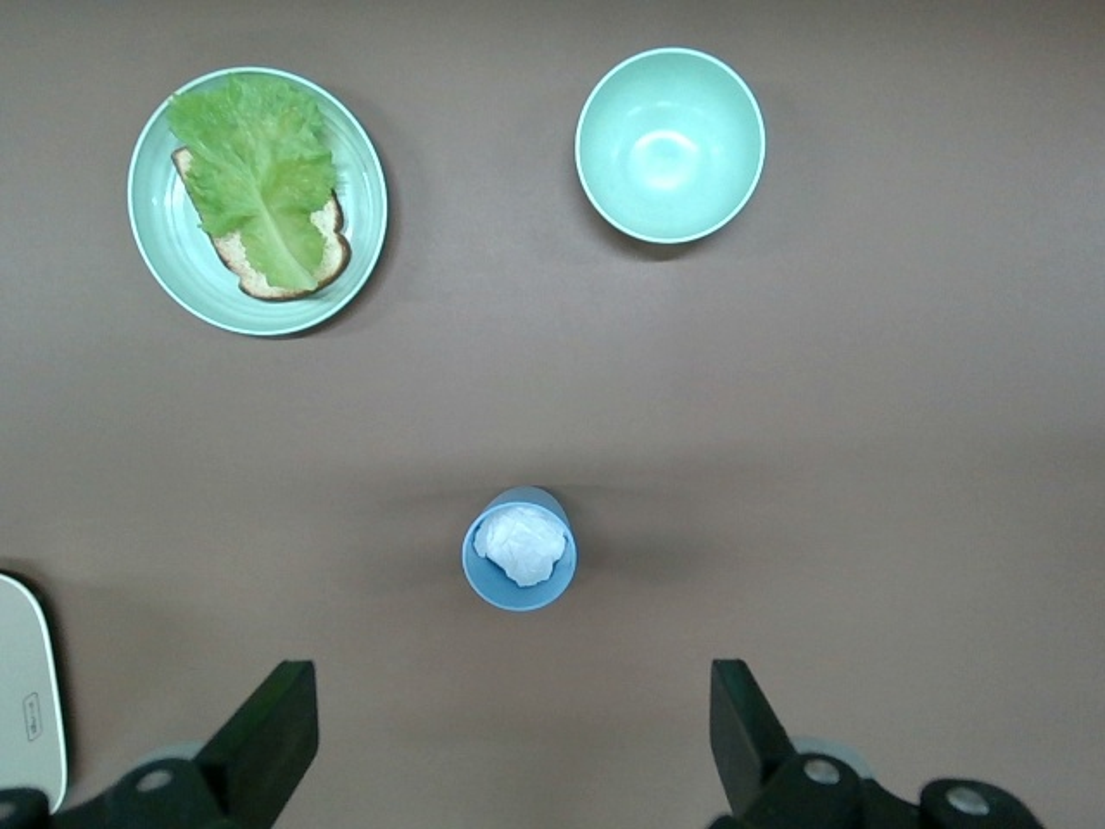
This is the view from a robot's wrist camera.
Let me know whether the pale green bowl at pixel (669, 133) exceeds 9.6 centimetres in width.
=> Yes.
